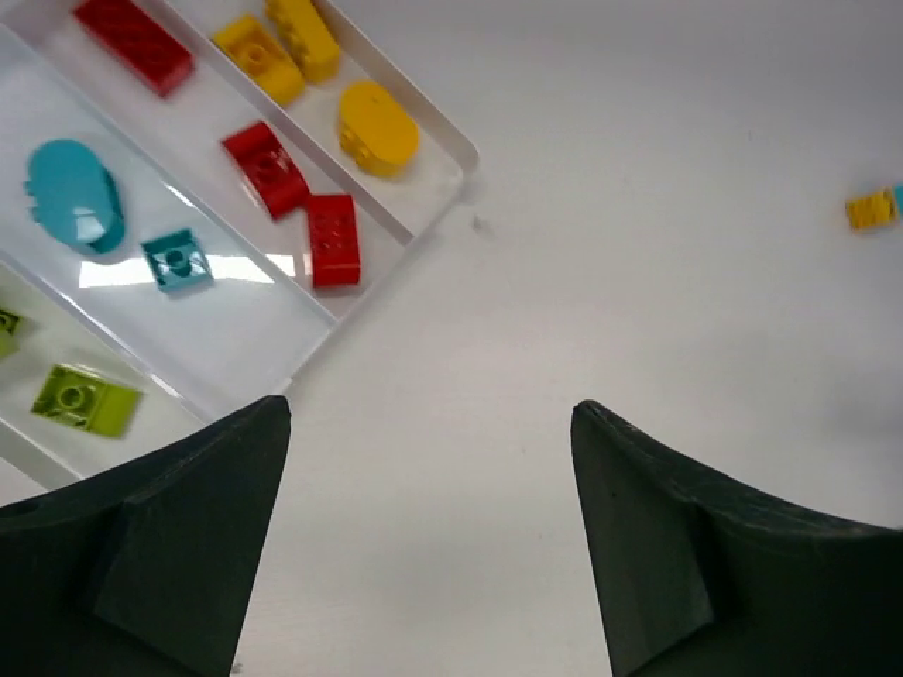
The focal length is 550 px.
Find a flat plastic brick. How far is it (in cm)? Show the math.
Pixel: (85, 399)
Edges: (77, 430), (97, 375)
Size in the image = sqrt((97 - 77)^2 + (430 - 375)^2) = 59 px
Actual size ≈ 3.4 cm
Distance = focal length * actual size / size in the image = 550 * 3.4 / 59 = 31.7 cm
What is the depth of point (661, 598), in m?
0.086
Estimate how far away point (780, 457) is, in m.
0.498
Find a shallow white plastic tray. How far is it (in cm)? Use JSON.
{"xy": [233, 333], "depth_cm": 37.0}
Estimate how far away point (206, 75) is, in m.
0.374
